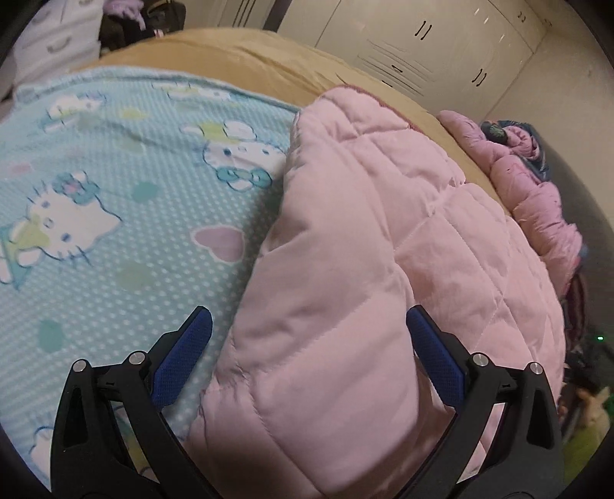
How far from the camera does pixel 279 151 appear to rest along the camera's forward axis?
23.2 cm

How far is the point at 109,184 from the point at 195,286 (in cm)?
11.1

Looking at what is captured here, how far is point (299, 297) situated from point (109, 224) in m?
0.135

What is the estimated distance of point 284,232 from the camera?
96 mm

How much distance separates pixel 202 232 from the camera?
0.478 feet

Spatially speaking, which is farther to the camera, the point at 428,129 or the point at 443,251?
the point at 428,129

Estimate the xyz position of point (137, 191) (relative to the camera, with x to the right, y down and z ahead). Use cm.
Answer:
(-12.4, -3.9, 13.7)

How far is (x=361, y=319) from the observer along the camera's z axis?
8.8cm

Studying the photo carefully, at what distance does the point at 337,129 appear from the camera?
14.1 centimetres

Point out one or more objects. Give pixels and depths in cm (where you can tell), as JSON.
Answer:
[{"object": "blue Hello Kitty blanket", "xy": [115, 199], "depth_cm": 12.6}, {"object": "crumpled pink duvet", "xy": [537, 192]}, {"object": "pink quilted garment", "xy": [383, 249], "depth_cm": 10.2}, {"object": "tan bedspread", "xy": [238, 53], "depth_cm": 41.5}]

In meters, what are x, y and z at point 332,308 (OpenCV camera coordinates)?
(0.010, 0.024, 0.086)

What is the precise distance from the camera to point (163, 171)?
0.513 feet

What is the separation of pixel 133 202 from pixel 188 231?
0.050 m

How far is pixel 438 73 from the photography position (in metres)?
1.626

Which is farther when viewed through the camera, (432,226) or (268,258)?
(432,226)

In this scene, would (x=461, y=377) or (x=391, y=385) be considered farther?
(x=391, y=385)

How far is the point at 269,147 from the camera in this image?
22.9 cm

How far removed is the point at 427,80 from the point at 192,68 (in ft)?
7.959
